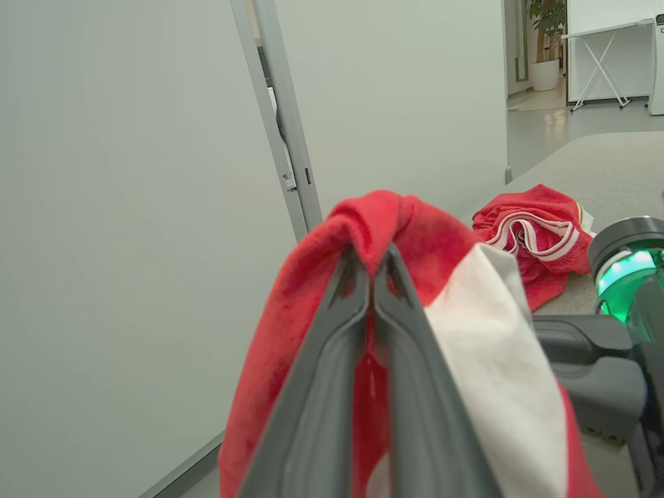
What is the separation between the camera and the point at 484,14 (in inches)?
44.03

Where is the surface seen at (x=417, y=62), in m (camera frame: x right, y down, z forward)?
(0.224, -0.491, 0.951)

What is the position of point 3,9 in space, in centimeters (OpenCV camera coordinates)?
(-39.7, -28.8, 44.2)

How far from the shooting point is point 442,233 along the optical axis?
11.2cm

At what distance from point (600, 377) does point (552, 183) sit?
0.797 meters

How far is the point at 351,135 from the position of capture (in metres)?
0.849

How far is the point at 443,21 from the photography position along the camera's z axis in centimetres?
99.3

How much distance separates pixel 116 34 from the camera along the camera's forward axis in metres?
0.525

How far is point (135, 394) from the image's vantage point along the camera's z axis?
0.630 meters

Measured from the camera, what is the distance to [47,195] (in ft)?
1.675

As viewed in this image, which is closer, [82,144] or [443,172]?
[82,144]

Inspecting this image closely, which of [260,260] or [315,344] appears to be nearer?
[315,344]

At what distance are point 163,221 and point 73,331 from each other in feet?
0.658

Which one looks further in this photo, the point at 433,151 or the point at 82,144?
the point at 433,151

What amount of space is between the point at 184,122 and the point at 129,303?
0.976ft

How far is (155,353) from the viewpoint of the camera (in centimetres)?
64.1

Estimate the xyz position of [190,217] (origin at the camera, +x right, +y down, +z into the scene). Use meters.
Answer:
(-0.235, -0.052, 0.643)

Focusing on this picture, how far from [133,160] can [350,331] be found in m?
0.598

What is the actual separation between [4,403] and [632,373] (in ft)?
2.259

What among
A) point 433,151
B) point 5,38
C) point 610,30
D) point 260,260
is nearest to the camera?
point 5,38

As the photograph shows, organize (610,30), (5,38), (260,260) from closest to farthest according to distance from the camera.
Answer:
(5,38), (260,260), (610,30)

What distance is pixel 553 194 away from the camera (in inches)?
20.17

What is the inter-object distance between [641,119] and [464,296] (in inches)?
148.64
